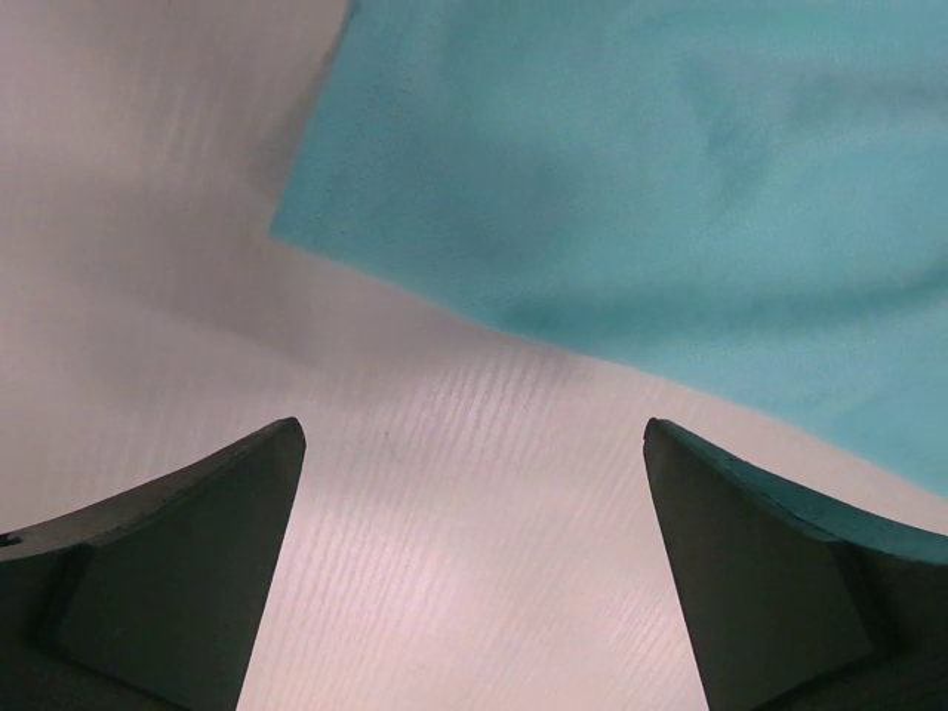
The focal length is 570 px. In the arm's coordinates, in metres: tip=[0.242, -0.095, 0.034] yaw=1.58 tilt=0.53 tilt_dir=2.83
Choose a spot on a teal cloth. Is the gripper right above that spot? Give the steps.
Teal cloth: pixel (689, 191)
Where the gripper would land: (446, 407)
Gap right in the picture ≈ 0.068 m
Gap up in the picture ≈ 0.061 m
Picture right, in the arm's axes = (cos(yaw), sin(yaw)) = (cos(1.58), sin(1.58)) = (-0.009, 1.000)
Picture up, in the arm's axes = (-sin(yaw), cos(yaw)) = (-1.000, -0.009)
Move = gap right · picture right + gap up · picture up = 0.068 · (-0.009, 1.000) + 0.061 · (-1.000, -0.009) = (-0.062, 0.067) m
New position = tip + move = (0.242, -0.095) + (-0.062, 0.067) = (0.180, -0.028) m
Distance to move = √((-0.062)² + 0.067²) = 0.091 m
Lined up (within 0.02 m)? 0.091 ≥ 0.02, so no
